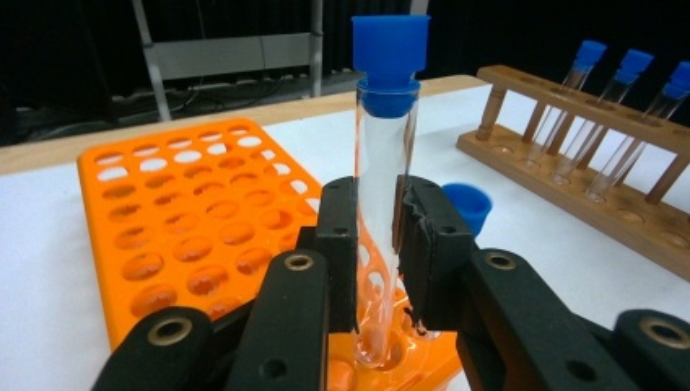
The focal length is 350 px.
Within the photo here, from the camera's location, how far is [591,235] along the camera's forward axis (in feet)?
0.921

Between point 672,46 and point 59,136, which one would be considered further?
point 59,136

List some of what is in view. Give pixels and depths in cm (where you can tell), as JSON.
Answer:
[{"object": "orange rack", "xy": [187, 212], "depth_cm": 19.5}, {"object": "clear test tube", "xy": [383, 153]}]

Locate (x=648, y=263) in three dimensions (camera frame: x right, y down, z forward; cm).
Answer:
(22.4, 4.9, 25.9)

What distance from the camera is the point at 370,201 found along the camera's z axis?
0.080 m

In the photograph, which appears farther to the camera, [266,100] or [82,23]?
[266,100]

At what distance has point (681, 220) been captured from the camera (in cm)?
28.1

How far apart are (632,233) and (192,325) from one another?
0.321 meters

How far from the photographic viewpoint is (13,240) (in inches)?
9.16

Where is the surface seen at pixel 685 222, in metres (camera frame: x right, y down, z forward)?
(0.270, 0.021, 0.278)

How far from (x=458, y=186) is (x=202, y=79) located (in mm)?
2186

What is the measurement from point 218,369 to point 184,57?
1699 mm

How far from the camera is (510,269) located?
0.069 metres

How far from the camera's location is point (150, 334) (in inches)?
2.24

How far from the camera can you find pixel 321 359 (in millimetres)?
49

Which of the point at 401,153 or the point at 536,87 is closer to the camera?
the point at 401,153

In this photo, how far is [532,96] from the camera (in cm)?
30.0

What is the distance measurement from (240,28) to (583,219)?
1978 mm
